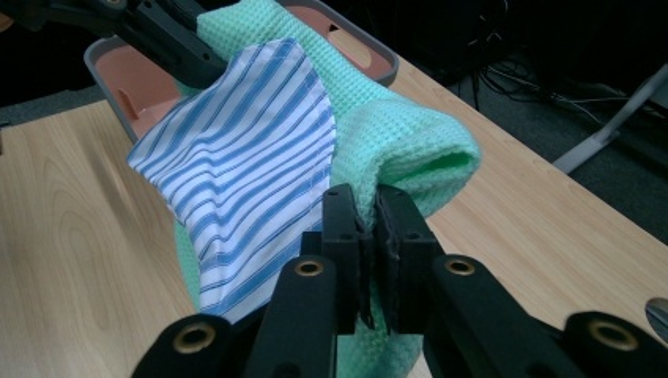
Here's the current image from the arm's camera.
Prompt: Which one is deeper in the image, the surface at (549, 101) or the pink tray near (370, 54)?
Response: The surface at (549, 101)

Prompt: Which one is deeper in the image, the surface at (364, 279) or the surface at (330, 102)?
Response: The surface at (330, 102)

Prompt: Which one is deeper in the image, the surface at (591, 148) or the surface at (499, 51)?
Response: The surface at (499, 51)

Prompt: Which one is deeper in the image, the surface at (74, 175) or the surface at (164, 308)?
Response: The surface at (74, 175)

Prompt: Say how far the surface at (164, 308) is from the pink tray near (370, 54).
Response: About 33.1 cm

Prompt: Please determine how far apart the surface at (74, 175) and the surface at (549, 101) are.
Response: About 189.0 cm

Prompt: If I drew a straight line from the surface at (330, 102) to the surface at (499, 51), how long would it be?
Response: About 195.5 cm

